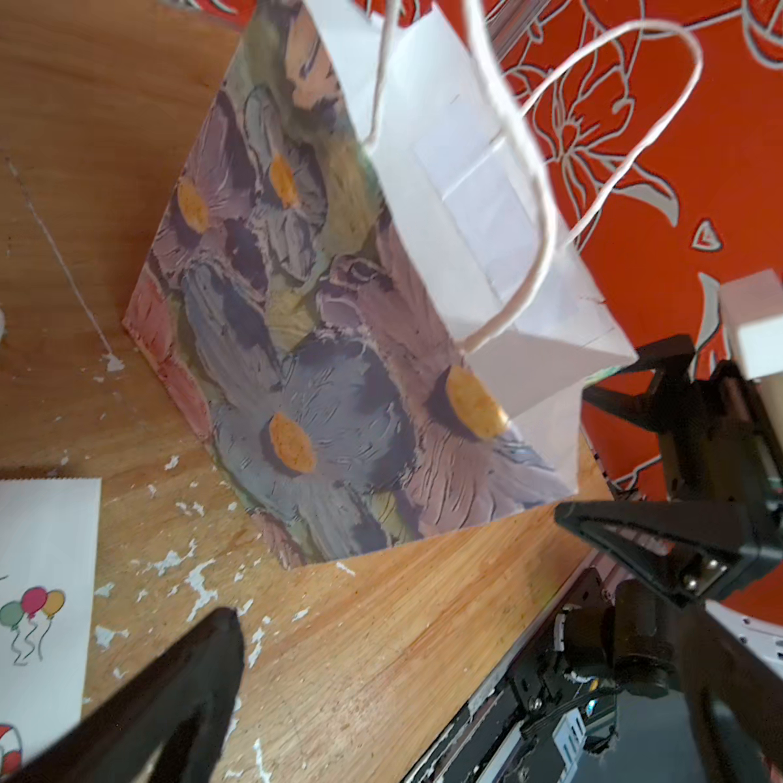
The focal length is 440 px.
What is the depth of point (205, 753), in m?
0.08
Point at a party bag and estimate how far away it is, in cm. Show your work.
Position in the image: (333, 259)
Opposite edges: (229, 69), (482, 523)
Apparent size = sqrt((482 - 229)^2 + (523 - 69)^2) = 520 px
Actual size ≈ 19.3 cm
Distance from the camera = focal length * actual size / apparent size = 440 * 19.3 / 520 = 16.3 cm
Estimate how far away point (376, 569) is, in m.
0.38
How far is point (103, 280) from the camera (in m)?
0.32
